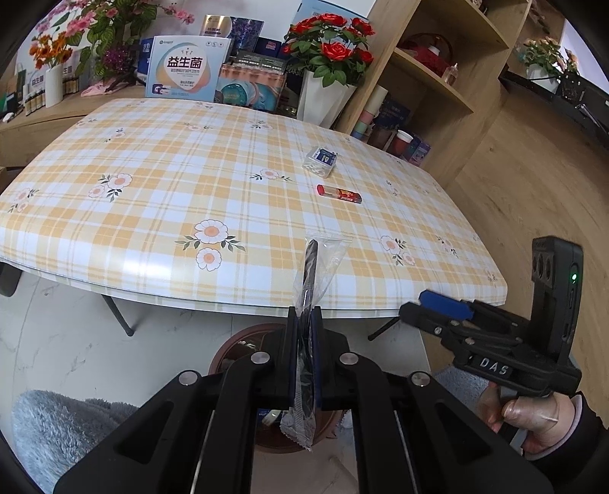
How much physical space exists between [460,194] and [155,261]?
3.397 ft

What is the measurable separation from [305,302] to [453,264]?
0.422 meters

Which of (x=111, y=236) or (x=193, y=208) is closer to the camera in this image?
(x=111, y=236)

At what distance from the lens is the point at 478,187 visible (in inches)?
28.03

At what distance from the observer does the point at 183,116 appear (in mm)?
429

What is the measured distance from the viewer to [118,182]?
9.59 inches

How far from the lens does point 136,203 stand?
235mm

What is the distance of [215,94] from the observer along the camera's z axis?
0.552 metres

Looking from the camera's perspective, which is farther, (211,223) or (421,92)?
(421,92)

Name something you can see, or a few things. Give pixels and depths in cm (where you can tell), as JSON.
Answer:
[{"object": "clear plastic box", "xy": [321, 162]}, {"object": "red-and-white tube", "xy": [339, 193], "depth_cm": 38.9}, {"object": "clear plastic wrapper", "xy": [324, 251]}, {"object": "plaid table", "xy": [171, 182], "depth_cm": 27.8}, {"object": "fluffy rug", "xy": [57, 426]}, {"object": "brown bin", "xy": [232, 346], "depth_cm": 40.6}]

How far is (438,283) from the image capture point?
0.346 meters

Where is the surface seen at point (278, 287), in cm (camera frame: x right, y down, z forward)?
(-2.6, 3.7, 24.4)

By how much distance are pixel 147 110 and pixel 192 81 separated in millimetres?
241

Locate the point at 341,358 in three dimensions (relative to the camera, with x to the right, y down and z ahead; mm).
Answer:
(14, 39, 80)

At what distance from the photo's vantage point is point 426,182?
700 mm

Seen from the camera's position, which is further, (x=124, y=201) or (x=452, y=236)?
(x=452, y=236)

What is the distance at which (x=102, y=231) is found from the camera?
192 mm

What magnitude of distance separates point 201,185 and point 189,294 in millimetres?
162
